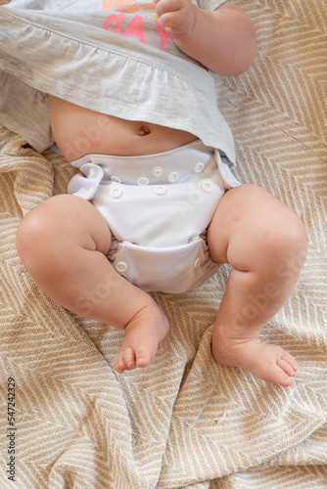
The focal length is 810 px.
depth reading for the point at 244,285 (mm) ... 806
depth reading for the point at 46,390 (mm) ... 866
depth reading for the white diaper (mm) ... 817
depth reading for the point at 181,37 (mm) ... 825
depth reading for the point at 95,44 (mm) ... 822
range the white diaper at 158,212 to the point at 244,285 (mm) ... 113
